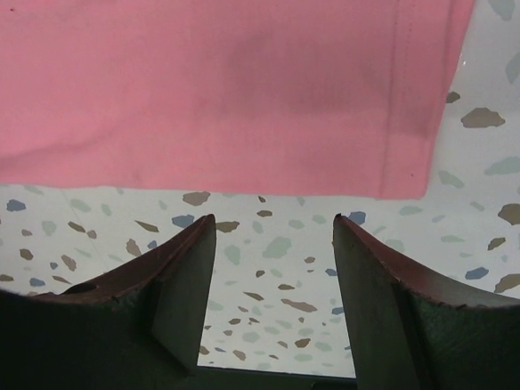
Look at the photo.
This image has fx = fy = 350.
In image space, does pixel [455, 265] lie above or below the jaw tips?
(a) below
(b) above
(a) below
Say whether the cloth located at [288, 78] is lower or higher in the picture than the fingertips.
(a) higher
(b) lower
(a) higher
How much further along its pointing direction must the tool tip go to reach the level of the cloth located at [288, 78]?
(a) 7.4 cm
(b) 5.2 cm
(a) 7.4 cm
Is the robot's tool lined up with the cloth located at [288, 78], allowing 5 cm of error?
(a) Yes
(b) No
(a) Yes
